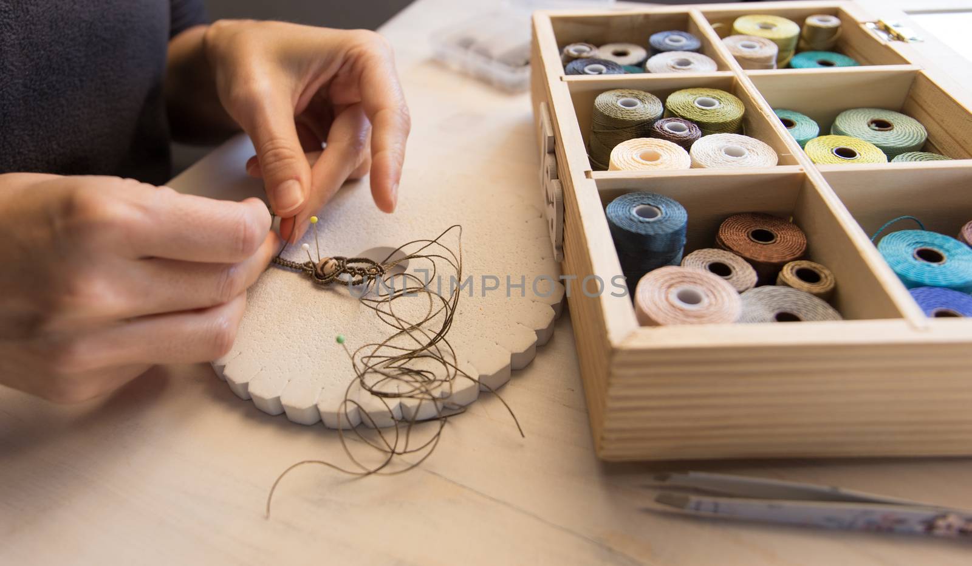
Let's figure out how wide the blue thread spool at pixel 646,232 is.
[A] 7.9 cm [B] 2.5 cm [C] 4.4 cm [D] 1.4 cm
-> C
how long is the green thread spool at pixel 882,129 actually, not in the image
[A] 20.0 cm [B] 5.3 cm [C] 10.3 cm
-> B
Roughly how far is the thread spool at pixel 783,305 from the gray thread spool at pixel 620,121 in the actual scene?
[A] 14.6 cm [B] 9.6 cm
-> A
How far apart are the green thread spool at pixel 882,129 and the blue thread spool at pixel 646,232 in real space, point to point?
[A] 10.7 cm [B] 18.9 cm
-> B
